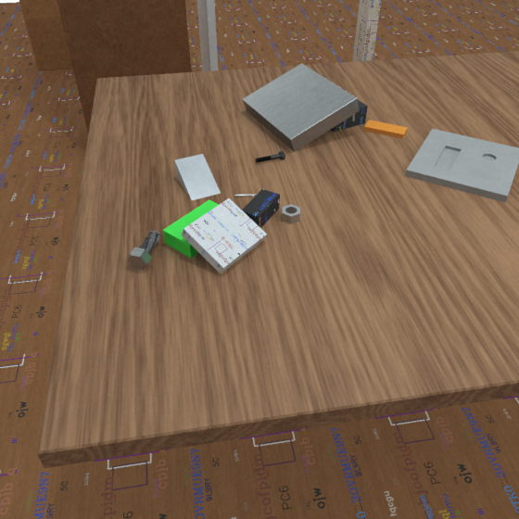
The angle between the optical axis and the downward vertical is 49°.
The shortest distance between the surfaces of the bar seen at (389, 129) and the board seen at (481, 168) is 3.9 cm.
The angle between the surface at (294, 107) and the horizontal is 19°.
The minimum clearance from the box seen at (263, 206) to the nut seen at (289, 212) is 1.1 cm.
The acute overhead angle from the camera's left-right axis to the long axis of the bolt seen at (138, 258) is 75°.
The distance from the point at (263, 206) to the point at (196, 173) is 14.3 cm.
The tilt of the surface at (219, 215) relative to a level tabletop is 24°.
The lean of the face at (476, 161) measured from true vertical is 90°.
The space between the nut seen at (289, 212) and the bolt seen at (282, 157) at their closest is 14.1 cm.
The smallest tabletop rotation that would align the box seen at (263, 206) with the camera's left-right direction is 61°.
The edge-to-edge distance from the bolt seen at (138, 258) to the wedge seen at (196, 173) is 10.6 cm.
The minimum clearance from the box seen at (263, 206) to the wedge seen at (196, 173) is 6.9 cm.
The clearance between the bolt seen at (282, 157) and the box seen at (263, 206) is 10.9 cm.
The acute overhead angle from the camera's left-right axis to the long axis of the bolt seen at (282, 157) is 21°.
